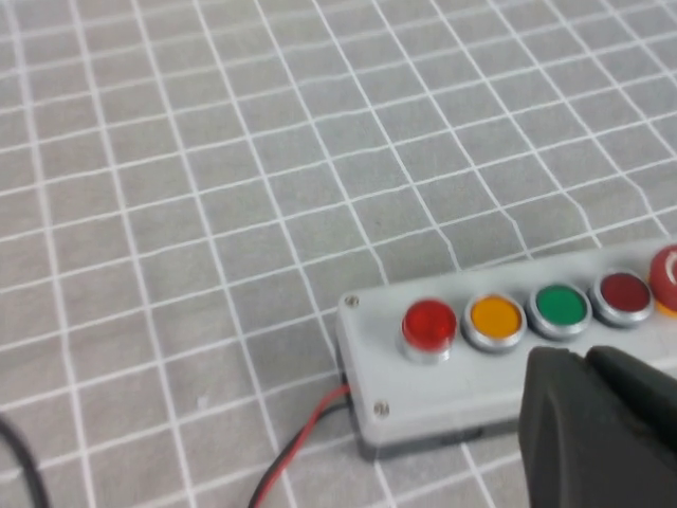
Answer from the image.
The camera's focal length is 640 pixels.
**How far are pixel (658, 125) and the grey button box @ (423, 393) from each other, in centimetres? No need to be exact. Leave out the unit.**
31

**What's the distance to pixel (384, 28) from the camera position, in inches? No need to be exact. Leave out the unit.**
21

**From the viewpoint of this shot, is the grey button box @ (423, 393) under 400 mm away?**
yep

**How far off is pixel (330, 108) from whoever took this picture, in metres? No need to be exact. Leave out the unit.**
0.48

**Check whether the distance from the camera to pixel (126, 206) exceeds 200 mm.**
yep

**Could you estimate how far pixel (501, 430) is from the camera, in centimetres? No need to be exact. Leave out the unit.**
34

